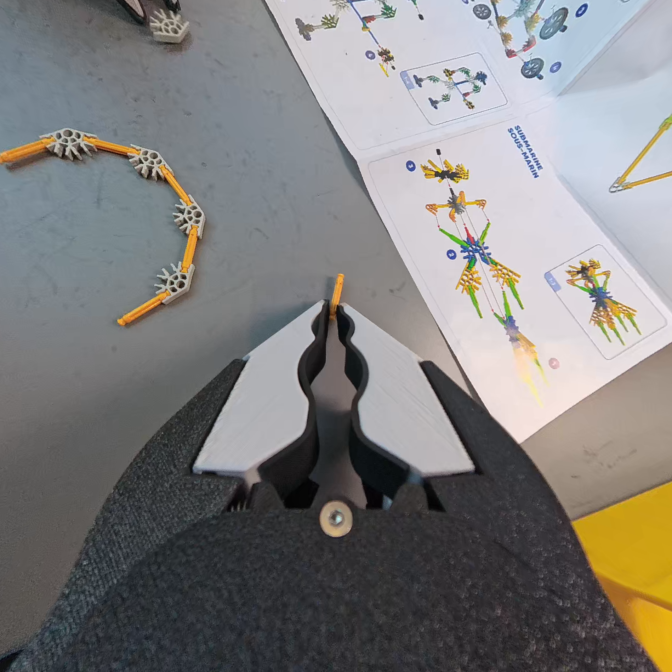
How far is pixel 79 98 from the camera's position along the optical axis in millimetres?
145

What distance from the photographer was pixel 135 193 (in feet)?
0.473

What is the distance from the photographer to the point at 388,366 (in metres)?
0.094

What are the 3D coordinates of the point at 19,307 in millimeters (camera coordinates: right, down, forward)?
(-139, -12, 125)

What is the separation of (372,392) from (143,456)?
59 mm

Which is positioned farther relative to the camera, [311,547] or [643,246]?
[643,246]

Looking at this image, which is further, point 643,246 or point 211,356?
point 643,246

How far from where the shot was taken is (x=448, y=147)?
193 millimetres

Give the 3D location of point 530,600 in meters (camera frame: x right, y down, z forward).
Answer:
(0.029, 0.040, 0.043)

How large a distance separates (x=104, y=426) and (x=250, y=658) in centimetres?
12.6

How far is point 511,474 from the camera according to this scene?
6.3 centimetres

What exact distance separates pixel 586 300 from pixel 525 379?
0.072 m

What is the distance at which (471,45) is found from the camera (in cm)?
21.3

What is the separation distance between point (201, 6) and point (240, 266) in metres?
0.163

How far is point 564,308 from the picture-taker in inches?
7.29

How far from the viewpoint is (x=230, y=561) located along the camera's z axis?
46 millimetres

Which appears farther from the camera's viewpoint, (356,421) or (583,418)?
(583,418)
